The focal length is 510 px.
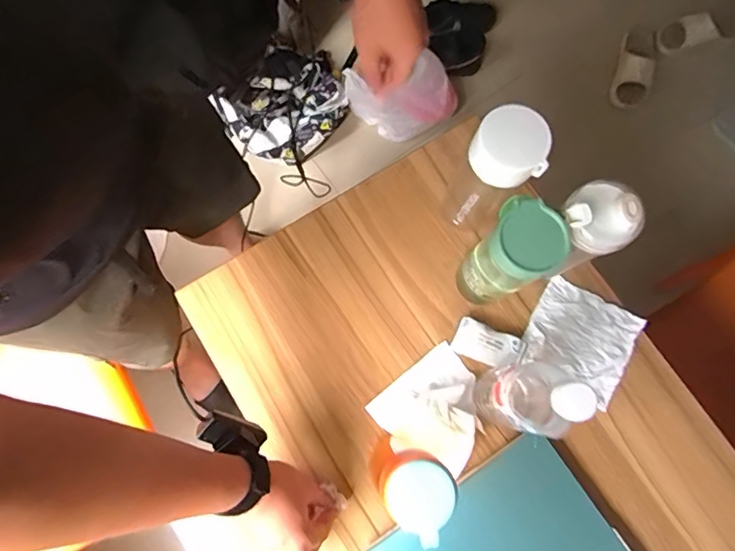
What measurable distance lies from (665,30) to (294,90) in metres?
1.220

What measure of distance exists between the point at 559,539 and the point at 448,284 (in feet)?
1.041

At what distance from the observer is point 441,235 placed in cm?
69.2

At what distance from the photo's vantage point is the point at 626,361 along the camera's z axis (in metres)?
0.663

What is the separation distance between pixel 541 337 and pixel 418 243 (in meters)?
0.197

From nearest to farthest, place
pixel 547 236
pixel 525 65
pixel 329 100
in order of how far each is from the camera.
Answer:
pixel 547 236 < pixel 329 100 < pixel 525 65

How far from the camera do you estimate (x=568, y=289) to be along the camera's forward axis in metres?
0.684

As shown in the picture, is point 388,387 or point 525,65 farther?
point 525,65

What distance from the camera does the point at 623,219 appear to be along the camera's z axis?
0.511m

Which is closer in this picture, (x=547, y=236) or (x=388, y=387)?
(x=547, y=236)

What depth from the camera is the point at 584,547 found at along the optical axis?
583 millimetres

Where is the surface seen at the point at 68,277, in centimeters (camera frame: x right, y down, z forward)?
(-32.1, 0.3, 53.6)

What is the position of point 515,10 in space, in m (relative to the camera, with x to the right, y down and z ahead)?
(0.594, -1.069, 2.101)

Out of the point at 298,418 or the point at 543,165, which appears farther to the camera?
the point at 298,418

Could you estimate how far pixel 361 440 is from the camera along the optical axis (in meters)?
0.626

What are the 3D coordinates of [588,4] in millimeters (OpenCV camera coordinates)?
(825, -1014, 1964)

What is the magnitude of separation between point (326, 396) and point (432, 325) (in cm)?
16.1

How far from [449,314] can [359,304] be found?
0.117 m

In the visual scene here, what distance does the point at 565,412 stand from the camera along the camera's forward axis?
43.4cm

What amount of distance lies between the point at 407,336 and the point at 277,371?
17.0cm

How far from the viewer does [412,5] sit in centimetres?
55.7

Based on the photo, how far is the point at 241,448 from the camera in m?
0.507

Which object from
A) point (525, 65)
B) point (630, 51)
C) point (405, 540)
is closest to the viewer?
point (405, 540)
